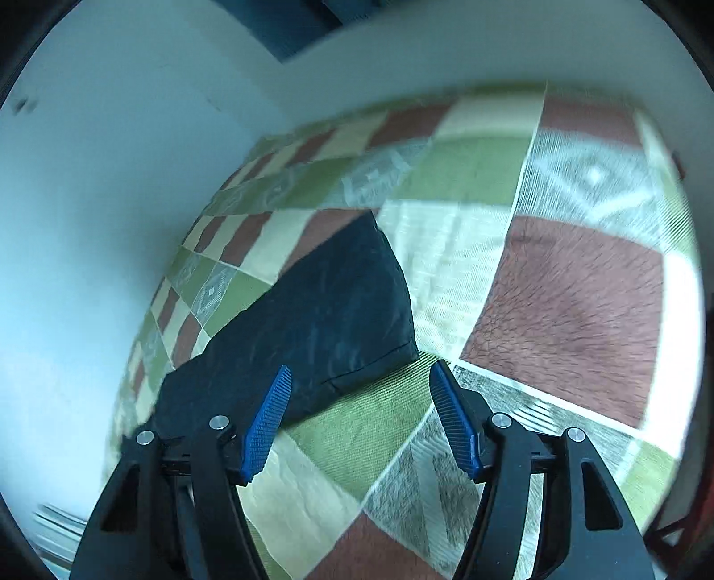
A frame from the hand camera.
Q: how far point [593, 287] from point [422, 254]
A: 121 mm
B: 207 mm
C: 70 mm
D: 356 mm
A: A
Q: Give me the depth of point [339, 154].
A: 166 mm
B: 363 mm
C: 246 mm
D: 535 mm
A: B
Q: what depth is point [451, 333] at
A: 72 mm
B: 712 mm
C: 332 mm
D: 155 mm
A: D
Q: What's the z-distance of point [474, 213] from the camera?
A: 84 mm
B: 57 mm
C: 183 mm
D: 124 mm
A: C
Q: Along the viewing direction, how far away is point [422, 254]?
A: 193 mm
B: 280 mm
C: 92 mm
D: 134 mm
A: A
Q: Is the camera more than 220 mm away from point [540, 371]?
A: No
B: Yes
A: A
